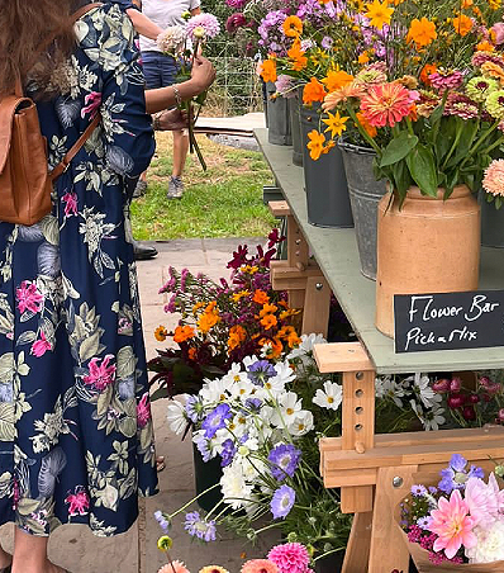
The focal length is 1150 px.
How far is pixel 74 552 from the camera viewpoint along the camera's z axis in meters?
3.33

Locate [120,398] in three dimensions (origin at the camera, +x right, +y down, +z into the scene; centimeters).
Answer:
(-32, 27, 279)

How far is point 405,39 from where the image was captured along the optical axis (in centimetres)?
207

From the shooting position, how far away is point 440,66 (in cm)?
206

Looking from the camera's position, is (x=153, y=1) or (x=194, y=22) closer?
(x=194, y=22)

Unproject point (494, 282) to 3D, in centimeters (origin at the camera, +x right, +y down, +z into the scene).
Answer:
(46, -1, 215)

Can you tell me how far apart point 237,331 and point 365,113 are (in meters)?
1.50

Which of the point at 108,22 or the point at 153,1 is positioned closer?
the point at 108,22

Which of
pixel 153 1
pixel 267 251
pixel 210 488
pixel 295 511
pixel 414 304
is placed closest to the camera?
pixel 414 304

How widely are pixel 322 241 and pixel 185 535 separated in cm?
126

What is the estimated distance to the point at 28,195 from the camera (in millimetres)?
2538

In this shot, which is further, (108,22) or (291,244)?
(291,244)

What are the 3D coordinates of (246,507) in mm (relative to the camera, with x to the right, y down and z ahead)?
(-12, 490, 2539)

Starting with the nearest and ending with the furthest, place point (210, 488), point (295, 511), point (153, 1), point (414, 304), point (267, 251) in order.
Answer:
1. point (414, 304)
2. point (295, 511)
3. point (210, 488)
4. point (267, 251)
5. point (153, 1)

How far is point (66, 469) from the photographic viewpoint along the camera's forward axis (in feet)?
9.17

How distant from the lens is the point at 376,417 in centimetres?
262

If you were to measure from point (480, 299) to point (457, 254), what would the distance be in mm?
100

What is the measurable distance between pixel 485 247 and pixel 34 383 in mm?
1079

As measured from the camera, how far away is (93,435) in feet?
9.02

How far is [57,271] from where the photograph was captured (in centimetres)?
266

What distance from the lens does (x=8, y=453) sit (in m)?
2.77

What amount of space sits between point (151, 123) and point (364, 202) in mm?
743

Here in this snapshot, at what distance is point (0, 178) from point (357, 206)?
0.81 m
